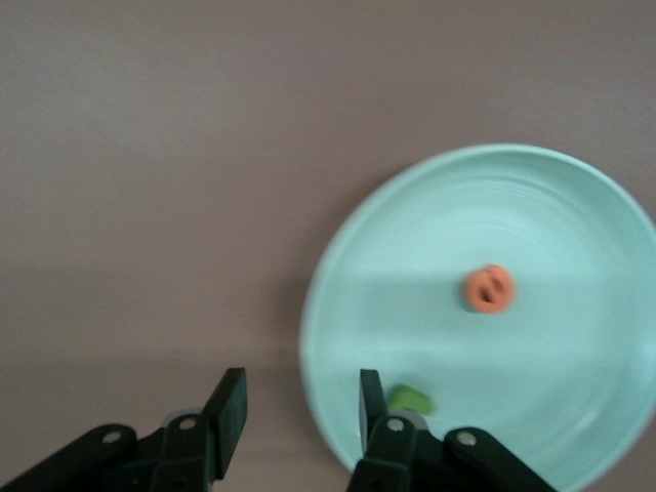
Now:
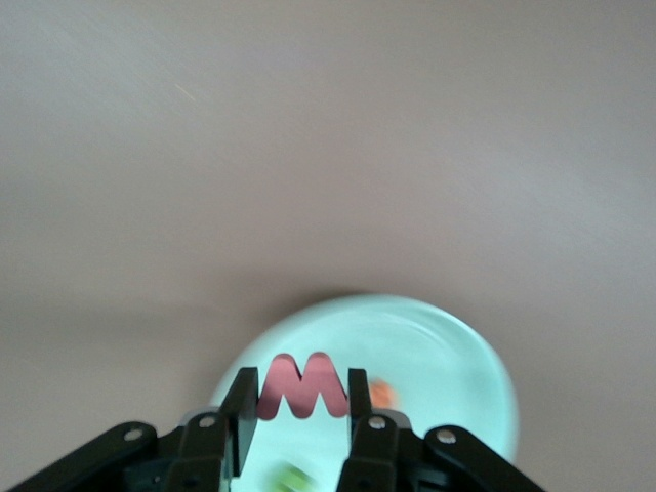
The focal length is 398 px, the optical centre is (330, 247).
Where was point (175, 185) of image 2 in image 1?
[204, 75]
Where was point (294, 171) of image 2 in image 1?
[332, 31]
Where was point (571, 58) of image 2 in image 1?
out of view
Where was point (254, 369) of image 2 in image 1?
on the gripper
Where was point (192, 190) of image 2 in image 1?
[223, 77]
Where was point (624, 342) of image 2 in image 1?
out of view
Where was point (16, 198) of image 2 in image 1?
[43, 125]
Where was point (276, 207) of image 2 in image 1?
[320, 78]
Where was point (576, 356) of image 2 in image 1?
out of view
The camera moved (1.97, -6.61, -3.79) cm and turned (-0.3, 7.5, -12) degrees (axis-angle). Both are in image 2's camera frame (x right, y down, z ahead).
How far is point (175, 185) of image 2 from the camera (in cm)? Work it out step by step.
Same point in image 1: (204, 75)
Lens distortion: small
Corrected for the turn = (204, 75) rotated by (0.3, -7.5, 12) degrees = (186, 35)
Shift in y = 35 - 185 = -150 px
Pixels from centre = 35 - 247 = -212 px
Depth = (focal length * move down - pixels from centre * move ahead) / shift = (398 * (-6.61) - (-212) * (-3.79)) / (-150) = (-2630.78 - 803.48) / (-150) = -3434.26 / (-150) = 22.9 cm
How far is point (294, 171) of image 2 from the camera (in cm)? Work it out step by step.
Same point in image 1: (332, 31)
Lens distortion: small
Corrected for the turn = (332, 31) rotated by (0.3, -7.5, 12) degrees = (325, 28)
Shift in y = 28 - 171 = -143 px
Pixels from centre = 28 - 247 = -219 px
Depth = (focal length * move down - pixels from centre * move ahead) / shift = (398 * (-6.61) - (-219) * (-3.79)) / (-143) = (-2630.78 - 830.01) / (-143) = -3460.79 / (-143) = 24.2 cm
